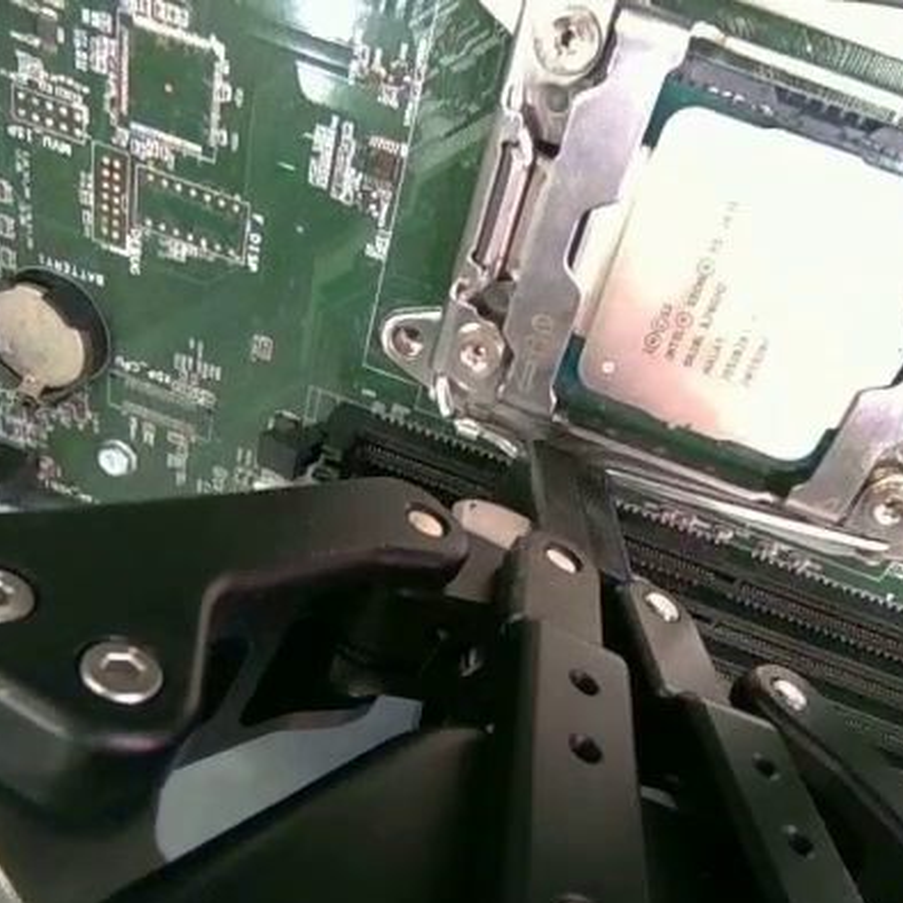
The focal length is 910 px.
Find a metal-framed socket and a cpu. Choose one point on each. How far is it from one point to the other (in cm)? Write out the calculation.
Metal-framed socket: at (507, 221), depth ≈ 13.2 cm
Cpu: at (768, 276), depth ≈ 12.6 cm
Difference across the image ≈ 3.7 cm
Depth difference = 13.2 − 12.6 = 0.6 cm
Total distance = √(difference across the image² + depth difference²) = √(3.7² + 0.6²) = 3.7 cm
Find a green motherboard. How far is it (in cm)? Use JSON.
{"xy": [221, 207], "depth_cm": 14.8}
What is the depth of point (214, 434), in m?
0.17
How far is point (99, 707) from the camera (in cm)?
6.8
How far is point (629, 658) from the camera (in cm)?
11.6
